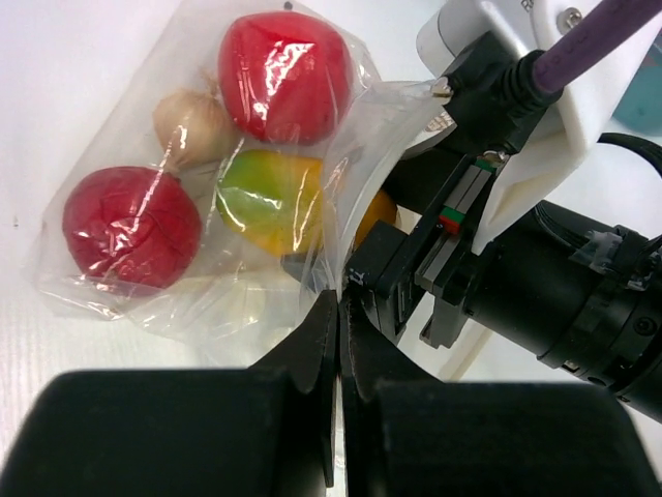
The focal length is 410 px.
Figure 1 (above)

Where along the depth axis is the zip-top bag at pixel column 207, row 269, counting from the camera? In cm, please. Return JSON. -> {"value_cm": 24.5}
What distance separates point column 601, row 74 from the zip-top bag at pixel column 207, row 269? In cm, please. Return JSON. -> {"value_cm": 21.5}
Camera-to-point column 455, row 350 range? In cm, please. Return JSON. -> {"value_cm": 29.0}
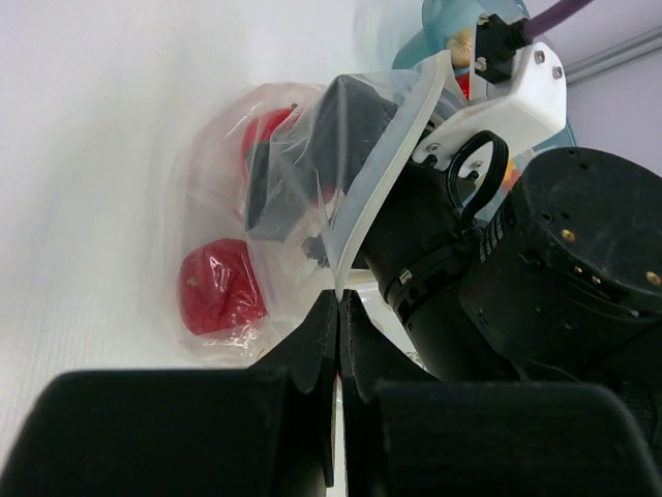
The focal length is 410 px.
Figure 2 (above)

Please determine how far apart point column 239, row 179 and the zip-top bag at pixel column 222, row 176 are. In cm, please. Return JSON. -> {"value_cm": 1.4}
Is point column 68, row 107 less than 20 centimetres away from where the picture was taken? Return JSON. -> {"value": false}
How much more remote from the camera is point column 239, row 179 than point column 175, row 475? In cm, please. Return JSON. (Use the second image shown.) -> {"value_cm": 28.8}
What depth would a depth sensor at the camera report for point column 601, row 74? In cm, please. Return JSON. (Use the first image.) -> {"value_cm": 8.6}
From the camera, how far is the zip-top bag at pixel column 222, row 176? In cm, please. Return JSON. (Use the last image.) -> {"value_cm": 30.8}
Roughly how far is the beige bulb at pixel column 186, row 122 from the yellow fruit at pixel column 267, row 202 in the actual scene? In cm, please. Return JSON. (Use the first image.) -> {"value_cm": 6.4}
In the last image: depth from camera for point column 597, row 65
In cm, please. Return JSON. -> {"value_cm": 73.7}
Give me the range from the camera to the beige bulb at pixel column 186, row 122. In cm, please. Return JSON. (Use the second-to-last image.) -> {"value_cm": 23.1}
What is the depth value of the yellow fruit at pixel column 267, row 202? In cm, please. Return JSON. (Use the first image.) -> {"value_cm": 23.8}
